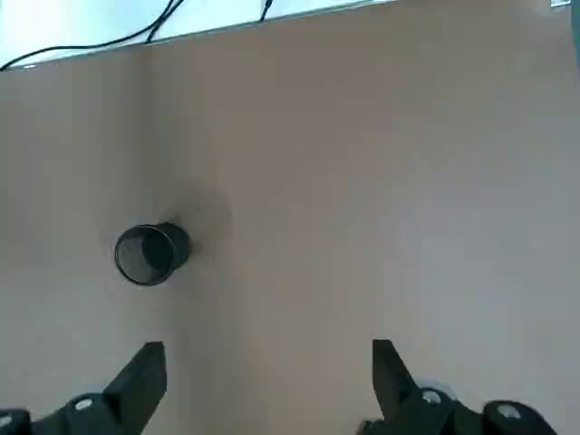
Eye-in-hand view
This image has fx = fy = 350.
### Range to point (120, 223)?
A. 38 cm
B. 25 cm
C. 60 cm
C.

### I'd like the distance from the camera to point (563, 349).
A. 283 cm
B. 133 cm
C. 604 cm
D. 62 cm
D.

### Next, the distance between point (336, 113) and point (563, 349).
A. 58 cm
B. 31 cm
A.

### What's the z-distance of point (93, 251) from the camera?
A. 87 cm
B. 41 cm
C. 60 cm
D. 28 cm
C.

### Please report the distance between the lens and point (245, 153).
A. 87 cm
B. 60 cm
B.

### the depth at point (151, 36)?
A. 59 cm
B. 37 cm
A.

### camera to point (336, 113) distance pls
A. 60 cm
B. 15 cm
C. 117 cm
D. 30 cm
A.

